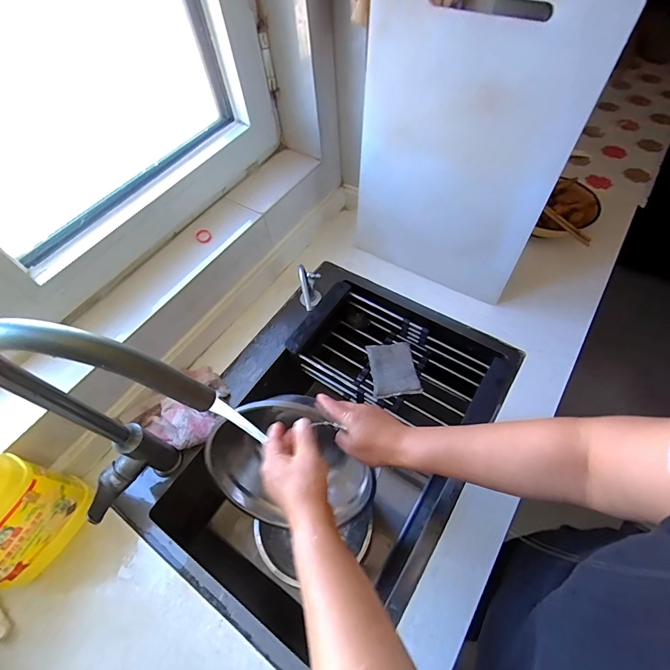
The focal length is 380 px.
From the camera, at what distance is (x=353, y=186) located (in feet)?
2.96

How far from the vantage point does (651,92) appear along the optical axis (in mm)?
977

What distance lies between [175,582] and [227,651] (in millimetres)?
114

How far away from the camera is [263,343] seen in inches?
28.81

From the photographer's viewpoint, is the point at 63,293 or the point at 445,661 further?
the point at 63,293

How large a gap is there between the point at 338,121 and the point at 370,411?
622mm

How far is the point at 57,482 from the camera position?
0.50m

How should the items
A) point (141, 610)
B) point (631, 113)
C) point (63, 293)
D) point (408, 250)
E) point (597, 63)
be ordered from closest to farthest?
point (597, 63) → point (141, 610) → point (63, 293) → point (408, 250) → point (631, 113)

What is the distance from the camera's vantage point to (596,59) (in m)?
0.44

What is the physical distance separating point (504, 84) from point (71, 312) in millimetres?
712

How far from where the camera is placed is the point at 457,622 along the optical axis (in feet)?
1.57

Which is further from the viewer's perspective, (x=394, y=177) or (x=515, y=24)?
(x=394, y=177)

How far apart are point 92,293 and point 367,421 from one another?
0.49 m

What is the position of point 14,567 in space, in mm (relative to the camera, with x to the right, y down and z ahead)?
(-418, 303, 489)

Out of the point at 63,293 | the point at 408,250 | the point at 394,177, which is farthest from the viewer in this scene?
the point at 408,250

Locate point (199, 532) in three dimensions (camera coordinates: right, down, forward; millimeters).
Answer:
(-246, 358, 680)

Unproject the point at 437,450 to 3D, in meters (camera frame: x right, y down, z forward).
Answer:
(0.119, 0.135, 0.437)

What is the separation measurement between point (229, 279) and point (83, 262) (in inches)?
9.53

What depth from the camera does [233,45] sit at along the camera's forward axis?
0.64m

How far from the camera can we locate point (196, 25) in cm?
62.7

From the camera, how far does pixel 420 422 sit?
2.300ft

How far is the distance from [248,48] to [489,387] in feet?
2.39
